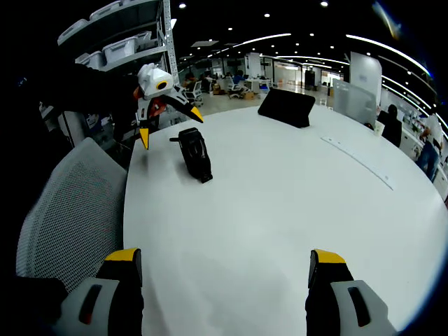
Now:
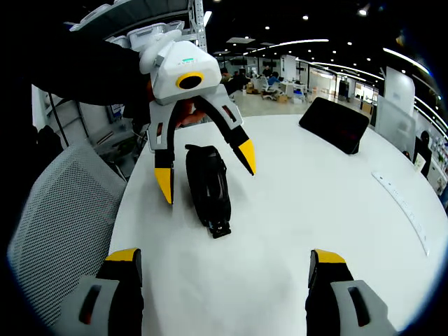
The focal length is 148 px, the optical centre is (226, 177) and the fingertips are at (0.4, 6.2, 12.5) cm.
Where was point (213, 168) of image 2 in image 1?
[195, 138]
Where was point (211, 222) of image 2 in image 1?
[201, 173]
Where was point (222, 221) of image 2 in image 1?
[206, 171]
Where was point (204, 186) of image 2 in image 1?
[193, 147]
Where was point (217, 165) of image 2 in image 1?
[198, 137]
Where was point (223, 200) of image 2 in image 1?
[205, 157]
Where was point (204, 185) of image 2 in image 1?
[192, 146]
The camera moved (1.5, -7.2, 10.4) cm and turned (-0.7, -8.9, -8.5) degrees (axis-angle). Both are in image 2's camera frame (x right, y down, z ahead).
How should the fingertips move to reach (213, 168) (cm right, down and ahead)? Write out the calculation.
Match in image 1: (195, 138)
Lens distortion: too large to triangulate
Estimated depth ~ 18.1 cm
Right of the camera = (x - centre x) * depth / focal length = (213 - 226) * 18.1 / 148 = -1.6 cm
Down from the camera = (y - centre y) * depth / focal length = (168 - 177) * 18.1 / 148 = -1.1 cm
From the fingertips = (right, down, depth) - fingertips = (-1.6, -1.1, 18.1) - (0.4, 6.2, 12.5) = (-2.0, -7.3, 5.6) cm
Between the fingers? no
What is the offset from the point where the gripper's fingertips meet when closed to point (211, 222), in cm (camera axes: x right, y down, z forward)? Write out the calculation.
Match in image 1: (201, 173)
Lens distortion: small
Corrected for the turn = (201, 173) rotated by (0.7, 8.9, 8.5) degrees = (225, 169)
Parallax in y = 169 - 222 = -53 px
Pixels from centre = 169 - 177 = -8 px
Depth = (focal length * move down - pixels from centre * move ahead) / parallax = (148 * (-7.2) - (-8) * 10.4) / (-53) = (-1065.6 - (-83.2)) / (-53) = -982.4 / (-53) = 18.5 cm
Right of the camera ~ -1.9 cm
Down from the camera ~ 5.9 cm
From the fingertips = (right, down, depth) - fingertips = (-1.9, 5.9, 18.5) - (0.4, 6.2, 12.5) = (-2.3, -0.3, 6.0) cm
Between the fingers? no
